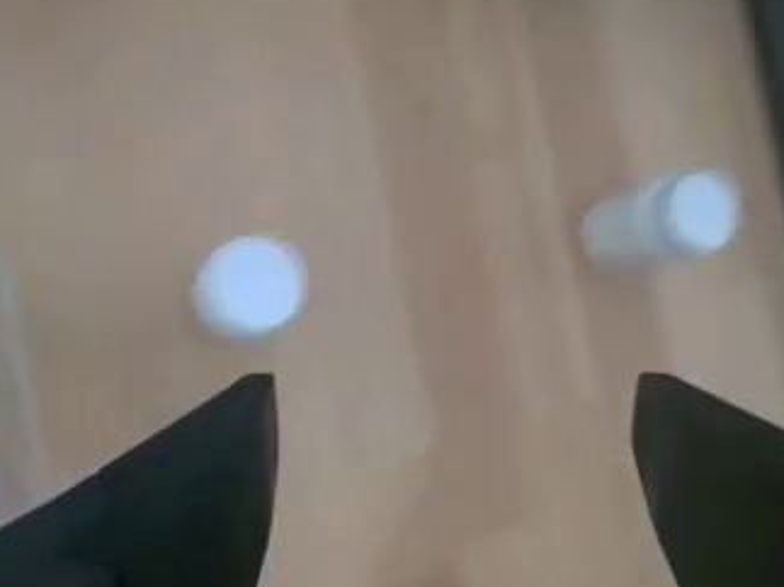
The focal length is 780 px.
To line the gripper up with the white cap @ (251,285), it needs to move 2.2 inches left.
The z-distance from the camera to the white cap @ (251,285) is 12.0 inches.
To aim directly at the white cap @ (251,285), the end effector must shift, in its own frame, down.
